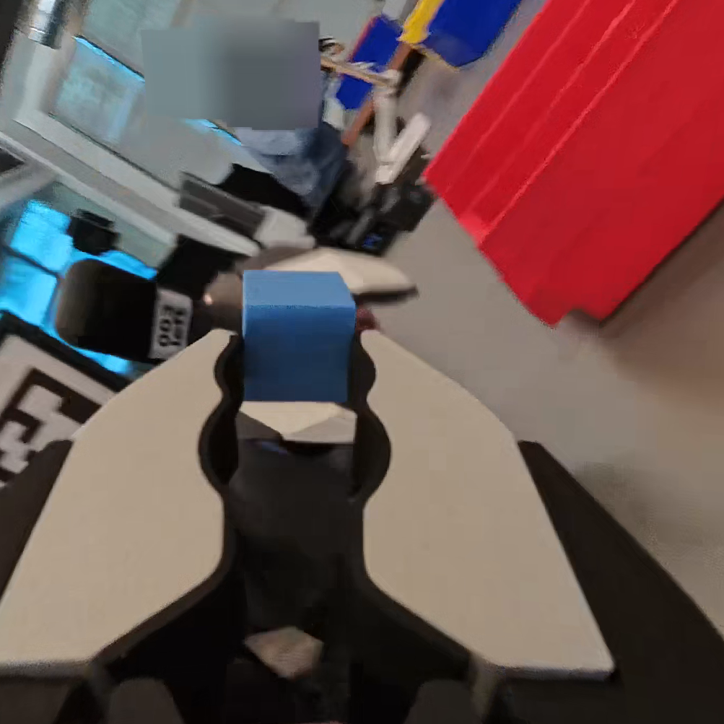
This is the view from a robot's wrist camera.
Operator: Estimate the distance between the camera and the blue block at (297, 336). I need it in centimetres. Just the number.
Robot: 13.0
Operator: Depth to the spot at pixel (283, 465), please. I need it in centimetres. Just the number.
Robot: 53.6
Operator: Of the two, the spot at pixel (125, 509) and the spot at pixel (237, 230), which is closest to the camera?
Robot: spot at pixel (125, 509)
